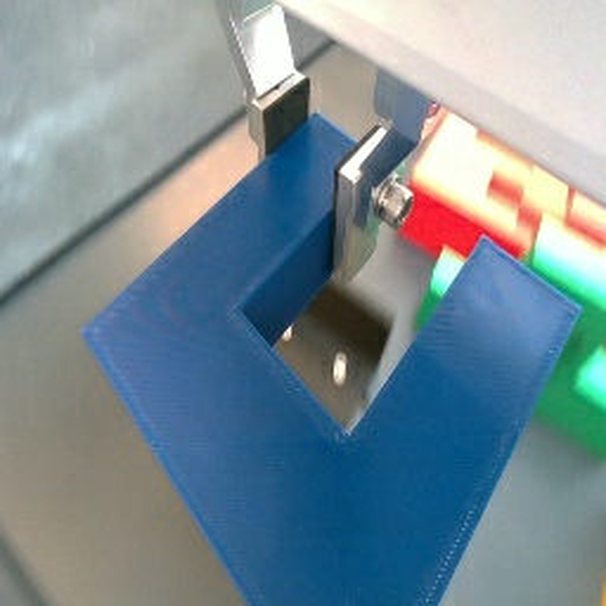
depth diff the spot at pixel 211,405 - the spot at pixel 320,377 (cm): -19.1
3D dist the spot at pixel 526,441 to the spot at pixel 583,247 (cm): 11.7
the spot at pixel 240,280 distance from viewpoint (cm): 11.1
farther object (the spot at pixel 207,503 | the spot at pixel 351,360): spot at pixel 351,360
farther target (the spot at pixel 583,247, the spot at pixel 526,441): spot at pixel 526,441
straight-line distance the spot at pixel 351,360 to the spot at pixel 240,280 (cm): 19.9
